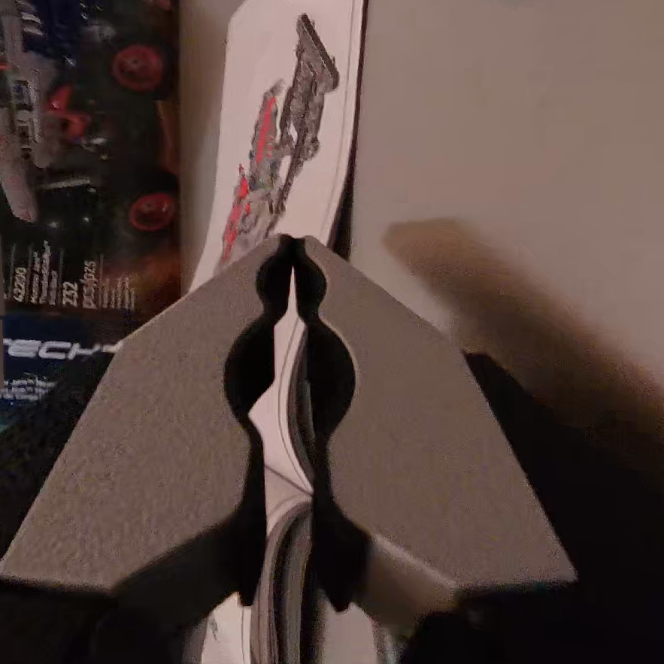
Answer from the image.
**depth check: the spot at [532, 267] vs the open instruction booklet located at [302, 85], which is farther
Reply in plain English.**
Of the pair the spot at [532, 267] and the open instruction booklet located at [302, 85], the one farther out is the open instruction booklet located at [302, 85].

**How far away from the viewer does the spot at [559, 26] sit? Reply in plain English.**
The distance between the lens and the spot at [559, 26] is 0.114 m.

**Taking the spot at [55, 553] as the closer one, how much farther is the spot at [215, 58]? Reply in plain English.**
The range offset of the spot at [215, 58] beyond the spot at [55, 553] is 0.238 m.

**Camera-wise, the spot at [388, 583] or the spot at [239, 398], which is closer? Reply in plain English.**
When the spot at [388, 583] and the spot at [239, 398] are compared by distance to the camera, the closer is the spot at [388, 583].

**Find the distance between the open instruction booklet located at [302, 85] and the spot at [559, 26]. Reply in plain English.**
A straight line from the open instruction booklet located at [302, 85] to the spot at [559, 26] would be 0.111 m long.

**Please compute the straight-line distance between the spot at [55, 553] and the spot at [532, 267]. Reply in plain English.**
The distance from the spot at [55, 553] to the spot at [532, 267] is 0.092 m.

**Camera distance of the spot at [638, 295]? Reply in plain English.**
The z-distance from the camera to the spot at [638, 295] is 0.098 m.

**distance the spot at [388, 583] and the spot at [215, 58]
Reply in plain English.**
The distance separating the spot at [388, 583] and the spot at [215, 58] is roughly 0.297 m.

